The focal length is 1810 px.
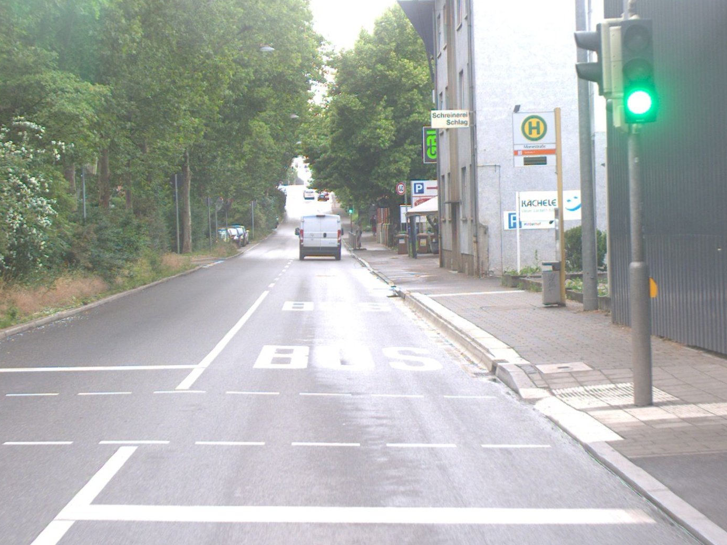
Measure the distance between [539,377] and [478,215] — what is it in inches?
1513

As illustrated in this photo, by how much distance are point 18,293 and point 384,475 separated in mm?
18768

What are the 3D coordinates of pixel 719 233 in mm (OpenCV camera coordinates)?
(3855, -416, 19617)

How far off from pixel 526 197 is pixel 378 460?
125 ft

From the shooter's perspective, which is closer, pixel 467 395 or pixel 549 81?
pixel 467 395

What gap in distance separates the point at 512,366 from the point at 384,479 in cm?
851

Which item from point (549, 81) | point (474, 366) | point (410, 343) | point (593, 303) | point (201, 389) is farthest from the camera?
point (549, 81)

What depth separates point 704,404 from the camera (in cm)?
1530

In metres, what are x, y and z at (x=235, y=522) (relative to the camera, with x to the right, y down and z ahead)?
(-0.69, 1.35, 9.79)

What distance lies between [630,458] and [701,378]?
5254 mm

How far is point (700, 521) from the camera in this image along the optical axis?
9.68m

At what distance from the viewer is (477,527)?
31.9ft

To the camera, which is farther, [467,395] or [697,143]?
[697,143]

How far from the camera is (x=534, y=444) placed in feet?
44.8

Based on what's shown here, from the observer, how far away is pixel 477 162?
56.0 meters

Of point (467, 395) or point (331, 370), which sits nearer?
point (467, 395)

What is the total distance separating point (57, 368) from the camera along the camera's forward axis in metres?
20.6

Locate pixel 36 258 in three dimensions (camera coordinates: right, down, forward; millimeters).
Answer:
(-5974, -252, 32951)

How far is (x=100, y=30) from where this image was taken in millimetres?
39144

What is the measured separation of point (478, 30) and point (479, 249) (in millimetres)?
6973

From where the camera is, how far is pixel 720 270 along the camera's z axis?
773 inches

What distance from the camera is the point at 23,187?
32203 millimetres

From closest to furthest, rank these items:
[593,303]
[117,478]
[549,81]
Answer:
[117,478], [593,303], [549,81]
